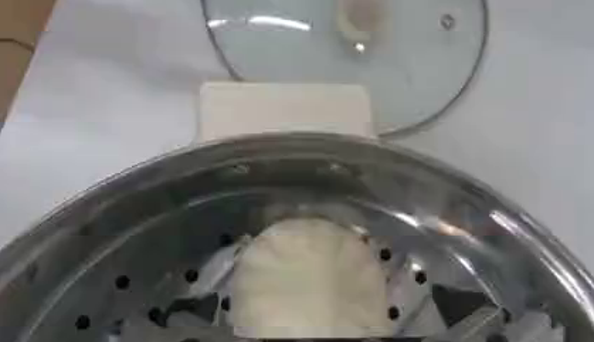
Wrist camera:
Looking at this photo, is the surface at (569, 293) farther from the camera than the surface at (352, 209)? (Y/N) N
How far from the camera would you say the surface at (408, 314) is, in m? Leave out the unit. 0.222
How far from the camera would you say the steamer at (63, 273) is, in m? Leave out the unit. 0.189
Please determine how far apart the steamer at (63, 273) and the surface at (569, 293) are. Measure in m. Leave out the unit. 0.205
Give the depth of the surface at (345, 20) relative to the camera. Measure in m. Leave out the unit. 0.405
